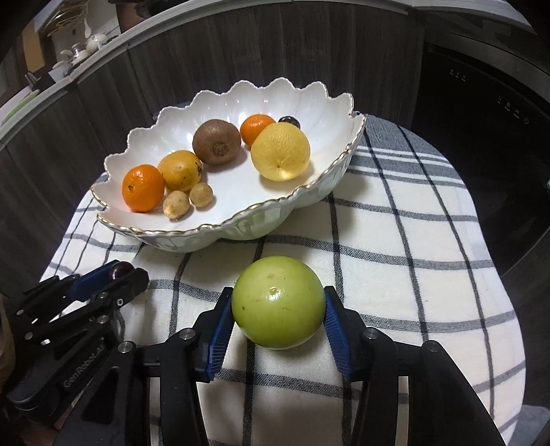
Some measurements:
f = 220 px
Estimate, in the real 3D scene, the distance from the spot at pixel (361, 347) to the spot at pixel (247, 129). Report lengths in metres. ~0.238 m.
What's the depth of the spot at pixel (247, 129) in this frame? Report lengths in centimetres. ~23.6 cm.
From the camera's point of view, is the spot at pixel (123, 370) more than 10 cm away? Nope.
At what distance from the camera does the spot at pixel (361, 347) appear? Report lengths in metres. ~0.066 m.
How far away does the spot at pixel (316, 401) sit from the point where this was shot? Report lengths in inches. ~3.8 in.
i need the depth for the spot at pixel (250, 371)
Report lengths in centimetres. ~11.4 cm.
